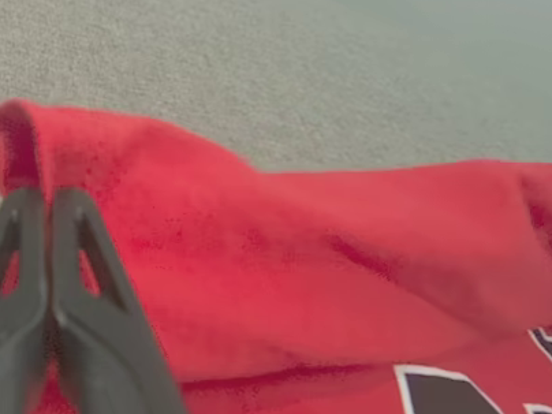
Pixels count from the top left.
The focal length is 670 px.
(1) Of the two, the surface at (424,146) and the surface at (440,70), which is closest to the camera? Use a full sentence.
Solution: Looking at the surface at (424,146) and the surface at (440,70), the camera sits closer to the surface at (424,146).
(2) In this picture, how far from the camera is the surface at (410,92) (metres)? No need to be exact. Use a full sentence.
Solution: The camera sees the surface at (410,92) at a depth of 0.36m.
(3) What is the distance between the camera and the surface at (488,364) (metres)? No need to be exact. Use a full sentence.
Solution: The depth of the surface at (488,364) is 0.25m.
(4) Say the depth of the surface at (406,44). Give it in metres. No need to be exact. Use a full sentence.
Solution: The surface at (406,44) has a depth from the camera of 0.42m.
(5) Between the surface at (170,44) and the surface at (424,146), how far is it (metres)? No need to be exact. Use a full sentence.
Solution: Measured in 3D, the distance from the surface at (424,146) to the surface at (170,44) is 0.13m.
(6) Would you say the surface at (495,145) or the surface at (170,44) is farther from the camera? Use a full sentence.
Solution: Measured from the camera, the farther of the surface at (495,145) and the surface at (170,44) is the surface at (495,145).
